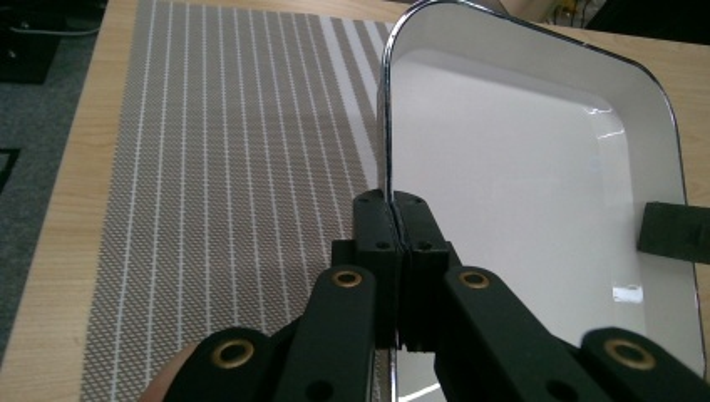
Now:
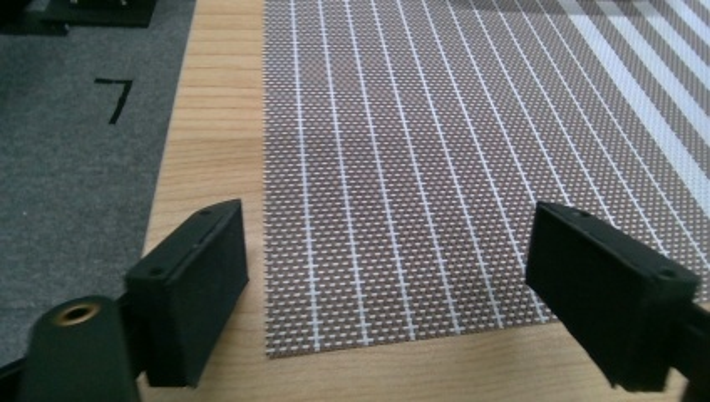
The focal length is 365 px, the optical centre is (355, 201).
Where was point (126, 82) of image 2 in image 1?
[12, 152]
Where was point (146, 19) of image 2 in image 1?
[41, 74]
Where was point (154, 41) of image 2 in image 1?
[51, 101]
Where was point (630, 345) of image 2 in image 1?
on the gripper
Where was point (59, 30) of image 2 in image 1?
out of view
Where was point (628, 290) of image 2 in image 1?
on the gripper
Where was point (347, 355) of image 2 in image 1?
out of view
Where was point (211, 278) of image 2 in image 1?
on the gripper
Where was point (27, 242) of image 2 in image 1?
out of view
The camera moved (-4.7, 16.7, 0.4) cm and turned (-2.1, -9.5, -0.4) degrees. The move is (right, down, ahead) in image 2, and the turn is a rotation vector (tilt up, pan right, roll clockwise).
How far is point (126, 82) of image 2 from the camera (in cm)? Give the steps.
Same point in image 1: (12, 152)
Lens distortion: small
Corrected for the turn = (12, 152) rotated by (2.1, 9.5, 0.4) degrees = (110, 143)
Parallax in y = 143 - 82 = 61 px
Pixels from centre = 143 - 201 = -58 px
Depth = (focal length * move down - pixels from centre * move ahead) / parallax = (365 * 16.7 - (-58) * 0.4) / 61 = (6095.5 - (-23.2)) / 61 = 6118.7 / 61 = 100.3 cm
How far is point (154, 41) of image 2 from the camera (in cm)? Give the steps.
Same point in image 1: (51, 101)
Lens distortion: small
Corrected for the turn = (51, 101) rotated by (2.1, 9.5, 0.4) degrees = (140, 97)
Parallax in y = 97 - 41 = 56 px
Pixels from centre = 97 - 201 = -104 px
Depth = (focal length * move down - pixels from centre * move ahead) / parallax = (365 * 16.7 - (-104) * 0.4) / 56 = (6095.5 - (-41.6)) / 56 = 6137.1 / 56 = 109.6 cm
